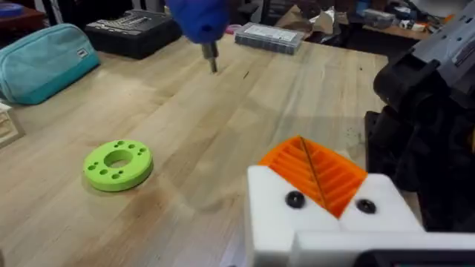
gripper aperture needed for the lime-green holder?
8.9 cm

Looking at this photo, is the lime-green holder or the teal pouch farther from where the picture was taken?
The teal pouch

